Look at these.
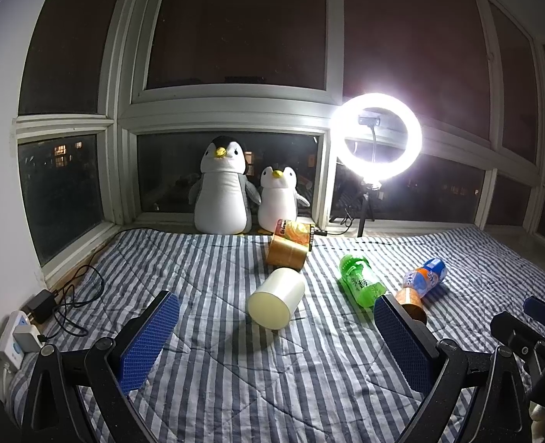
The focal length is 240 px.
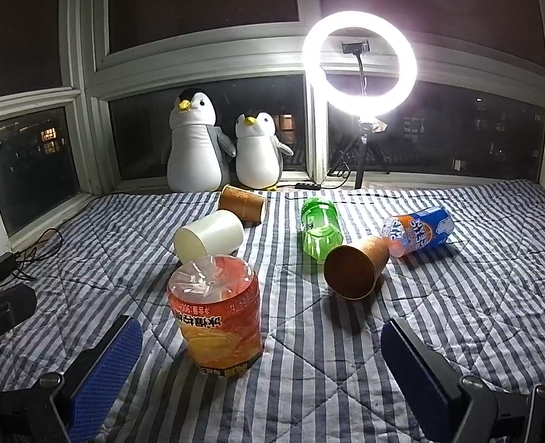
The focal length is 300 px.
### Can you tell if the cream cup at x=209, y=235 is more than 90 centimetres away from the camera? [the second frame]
No

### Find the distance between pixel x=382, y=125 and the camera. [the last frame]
73.3 centimetres

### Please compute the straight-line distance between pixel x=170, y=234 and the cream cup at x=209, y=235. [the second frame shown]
17.9 centimetres

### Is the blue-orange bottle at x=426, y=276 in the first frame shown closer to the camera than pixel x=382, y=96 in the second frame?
Yes

